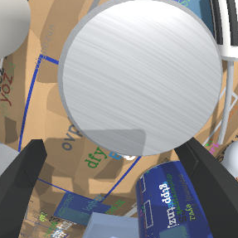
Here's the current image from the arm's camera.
(1) depth from camera for the tray located at (x=111, y=235)
Give it in cm.
Solution: 21.4 centimeters or so.
(2) Do you think the point at (x=91, y=203) or the can located at (x=139, y=75) is closer to the camera?
Solution: The closer one is the can located at (x=139, y=75).
(3) How far away does the screwdriver located at (x=228, y=33) sit from the point where this was shot (cm)?
Solution: 6.9 centimeters.
(4) Estimate the real-world distance between the can located at (x=139, y=75) and the tray located at (x=111, y=235). Give it in cm.
Solution: Close to 26.0 centimeters.
(5) In three-dimensional space, how far apart are the screwdriver located at (x=228, y=33) and the point at (x=21, y=205) (cm)?
Solution: Best guess: 15.0 centimeters.
(6) At what distance from the camera does the point at (x=101, y=1) appear (cm)?
Solution: Close to 7.8 centimeters.
(7) What's the camera depth reading for the point at (x=30, y=97) (cm)?
Solution: That's 10.6 centimeters.
(8) which one closer to camera, the point at (x=12, y=158) or the point at (x=24, y=38)?
Solution: Should be the point at (x=24, y=38).
